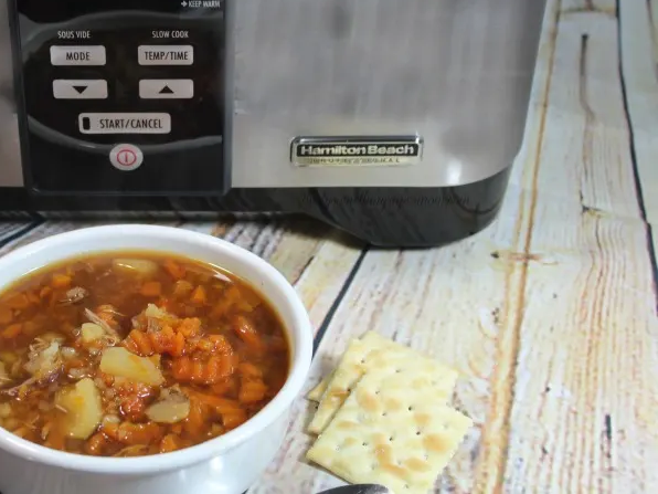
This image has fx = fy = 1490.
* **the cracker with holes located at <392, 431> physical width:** 5.5 centimeters
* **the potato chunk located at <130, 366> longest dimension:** 2.5 centimeters
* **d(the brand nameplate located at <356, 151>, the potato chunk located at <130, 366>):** 17.1 centimeters
